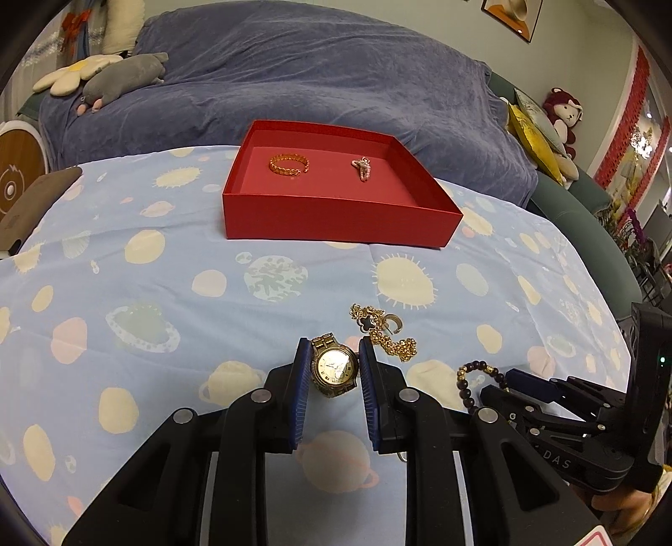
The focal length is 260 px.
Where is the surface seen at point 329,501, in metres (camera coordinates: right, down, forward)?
(-0.005, 0.127, 0.111)

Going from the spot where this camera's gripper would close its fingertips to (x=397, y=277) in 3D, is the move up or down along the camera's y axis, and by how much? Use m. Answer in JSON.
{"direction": "up", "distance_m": 0.039}

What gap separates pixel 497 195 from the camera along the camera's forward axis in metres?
0.92

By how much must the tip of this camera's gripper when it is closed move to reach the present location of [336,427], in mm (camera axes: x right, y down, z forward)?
(0, 56, 14)

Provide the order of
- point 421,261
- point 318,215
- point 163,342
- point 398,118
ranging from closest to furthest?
point 163,342 < point 318,215 < point 421,261 < point 398,118

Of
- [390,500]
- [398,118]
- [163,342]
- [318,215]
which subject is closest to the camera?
[390,500]

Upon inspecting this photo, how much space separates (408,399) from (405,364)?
0.384 feet

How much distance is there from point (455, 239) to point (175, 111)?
86.1 cm

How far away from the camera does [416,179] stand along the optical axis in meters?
0.34

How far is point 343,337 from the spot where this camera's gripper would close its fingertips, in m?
0.06

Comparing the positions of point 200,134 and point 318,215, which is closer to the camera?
point 318,215

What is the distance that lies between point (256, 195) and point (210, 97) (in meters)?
0.76

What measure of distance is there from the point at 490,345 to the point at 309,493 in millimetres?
201

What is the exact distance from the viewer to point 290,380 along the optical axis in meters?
0.09

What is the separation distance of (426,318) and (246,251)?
17.0cm

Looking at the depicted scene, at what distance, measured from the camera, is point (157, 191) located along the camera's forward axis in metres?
0.25

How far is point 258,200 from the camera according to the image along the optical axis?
0.20 meters

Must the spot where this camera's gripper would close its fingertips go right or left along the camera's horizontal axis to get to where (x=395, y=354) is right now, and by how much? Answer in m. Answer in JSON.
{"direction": "right", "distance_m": 0.044}

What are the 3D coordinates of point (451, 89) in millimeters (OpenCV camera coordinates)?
(597, -1012, 989)

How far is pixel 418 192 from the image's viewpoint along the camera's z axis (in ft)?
1.10

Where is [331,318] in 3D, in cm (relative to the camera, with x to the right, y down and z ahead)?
(-0.4, 2.8, 19.8)

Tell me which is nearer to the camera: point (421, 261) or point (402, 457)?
point (402, 457)

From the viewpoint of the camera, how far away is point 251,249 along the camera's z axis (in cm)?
22.5

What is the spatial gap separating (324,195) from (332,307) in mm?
165

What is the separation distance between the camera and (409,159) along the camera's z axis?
350mm

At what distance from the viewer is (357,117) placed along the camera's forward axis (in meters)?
0.71

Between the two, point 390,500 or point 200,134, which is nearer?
point 390,500
